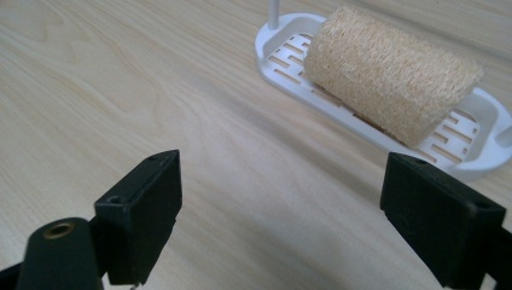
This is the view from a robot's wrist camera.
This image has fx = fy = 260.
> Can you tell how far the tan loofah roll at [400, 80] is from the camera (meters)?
0.129 meters
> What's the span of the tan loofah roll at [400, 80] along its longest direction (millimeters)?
77 millimeters
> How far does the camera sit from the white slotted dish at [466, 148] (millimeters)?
156 millimeters
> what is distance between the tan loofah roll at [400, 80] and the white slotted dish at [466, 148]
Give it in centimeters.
7.0 centimeters
